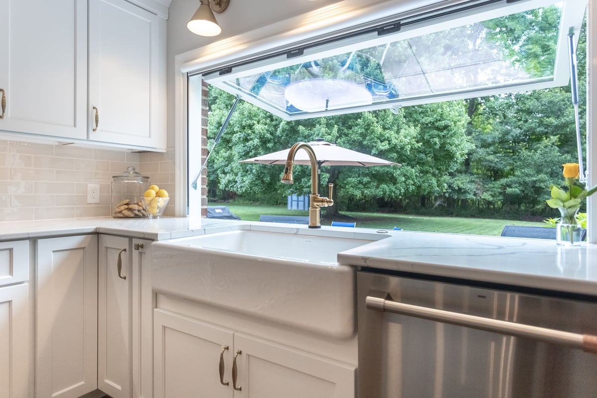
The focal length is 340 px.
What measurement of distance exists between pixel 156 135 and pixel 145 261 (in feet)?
3.44

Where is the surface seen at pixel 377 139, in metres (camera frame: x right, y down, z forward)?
(0.46, -0.35, 2.01)

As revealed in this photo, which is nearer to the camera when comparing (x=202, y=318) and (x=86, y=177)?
(x=202, y=318)

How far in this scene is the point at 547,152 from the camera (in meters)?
1.42

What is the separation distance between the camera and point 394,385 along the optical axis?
0.87 meters

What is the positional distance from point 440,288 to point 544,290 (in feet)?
0.66

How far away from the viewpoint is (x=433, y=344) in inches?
32.2

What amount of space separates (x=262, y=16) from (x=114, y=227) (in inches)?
52.7

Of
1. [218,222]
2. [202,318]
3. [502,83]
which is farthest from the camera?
[218,222]

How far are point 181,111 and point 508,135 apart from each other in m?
1.88

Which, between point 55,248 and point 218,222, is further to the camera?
point 218,222

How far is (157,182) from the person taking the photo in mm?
2385

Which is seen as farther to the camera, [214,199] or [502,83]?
[214,199]

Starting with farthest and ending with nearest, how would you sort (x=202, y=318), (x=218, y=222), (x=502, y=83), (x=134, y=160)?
(x=134, y=160)
(x=218, y=222)
(x=502, y=83)
(x=202, y=318)

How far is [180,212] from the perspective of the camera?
2.29m

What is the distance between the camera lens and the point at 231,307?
112 cm

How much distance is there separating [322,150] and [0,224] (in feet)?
5.63

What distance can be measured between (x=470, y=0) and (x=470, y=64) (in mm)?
263

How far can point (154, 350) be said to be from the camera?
145 centimetres

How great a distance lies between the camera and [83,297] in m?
1.65

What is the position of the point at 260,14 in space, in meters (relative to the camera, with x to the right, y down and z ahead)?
(-0.20, -1.01, 1.88)

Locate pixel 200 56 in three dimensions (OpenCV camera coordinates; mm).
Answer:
(-607, -881, 2137)

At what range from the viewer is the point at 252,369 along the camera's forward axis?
1139 millimetres
